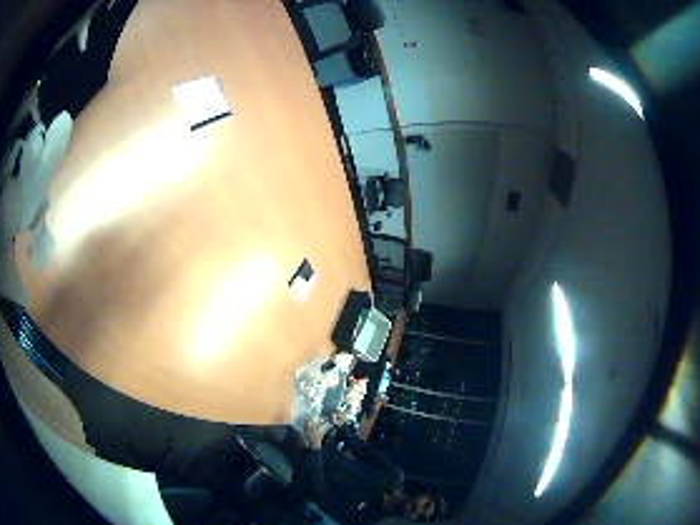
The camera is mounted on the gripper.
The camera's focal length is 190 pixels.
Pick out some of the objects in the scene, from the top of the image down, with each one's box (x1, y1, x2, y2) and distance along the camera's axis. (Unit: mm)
black office chair: [364, 173, 406, 214], 2637 mm
small black device: [289, 259, 314, 286], 880 mm

